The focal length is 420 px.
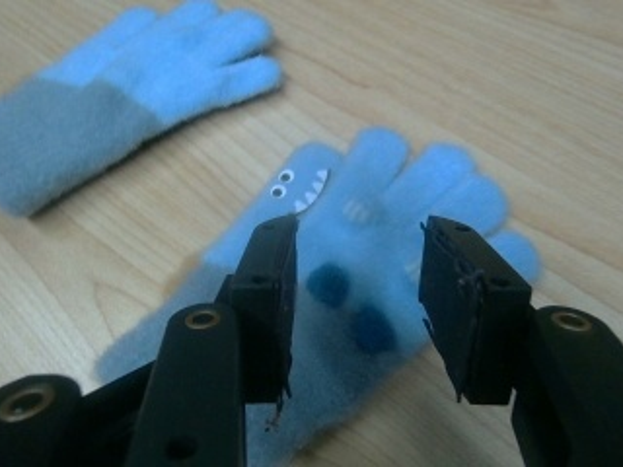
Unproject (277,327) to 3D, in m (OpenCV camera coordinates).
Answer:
(-0.006, 0.016, 0.073)

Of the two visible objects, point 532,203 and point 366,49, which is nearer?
point 532,203

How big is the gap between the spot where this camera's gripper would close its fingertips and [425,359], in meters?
0.037

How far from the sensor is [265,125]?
0.568 ft

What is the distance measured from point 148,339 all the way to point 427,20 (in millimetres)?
181

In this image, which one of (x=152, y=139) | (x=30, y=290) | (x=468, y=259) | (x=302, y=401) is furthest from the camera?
(x=152, y=139)

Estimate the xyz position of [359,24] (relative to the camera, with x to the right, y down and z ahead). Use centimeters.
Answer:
(2.2, -9.8, 19.7)

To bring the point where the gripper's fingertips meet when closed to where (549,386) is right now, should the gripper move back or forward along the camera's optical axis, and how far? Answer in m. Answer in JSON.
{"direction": "back", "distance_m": 0.054}

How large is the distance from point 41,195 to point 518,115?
0.183 m

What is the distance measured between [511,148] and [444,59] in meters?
0.053

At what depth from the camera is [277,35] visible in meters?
0.197

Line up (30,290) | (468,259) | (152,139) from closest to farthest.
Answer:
1. (468,259)
2. (30,290)
3. (152,139)

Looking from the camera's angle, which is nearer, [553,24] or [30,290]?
[30,290]

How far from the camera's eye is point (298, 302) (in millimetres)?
126

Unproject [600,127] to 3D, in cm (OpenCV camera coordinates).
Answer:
(11.4, -4.2, 16.3)

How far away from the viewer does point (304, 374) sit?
0.361ft

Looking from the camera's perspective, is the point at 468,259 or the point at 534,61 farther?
the point at 534,61

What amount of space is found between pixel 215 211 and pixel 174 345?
0.097 m

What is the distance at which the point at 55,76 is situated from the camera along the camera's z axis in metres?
0.176

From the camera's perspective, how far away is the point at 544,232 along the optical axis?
145 mm

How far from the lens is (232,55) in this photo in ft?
0.582

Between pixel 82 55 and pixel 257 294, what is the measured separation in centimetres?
16.7

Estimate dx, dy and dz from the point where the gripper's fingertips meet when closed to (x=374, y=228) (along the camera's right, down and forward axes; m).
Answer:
(0.010, -0.008, 0.026)

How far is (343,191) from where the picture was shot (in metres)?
0.150

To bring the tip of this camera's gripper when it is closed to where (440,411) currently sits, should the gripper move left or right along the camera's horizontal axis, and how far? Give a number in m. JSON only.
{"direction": "right", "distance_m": 0.027}

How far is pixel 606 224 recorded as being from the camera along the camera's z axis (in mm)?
145

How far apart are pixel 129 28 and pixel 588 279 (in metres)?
0.213
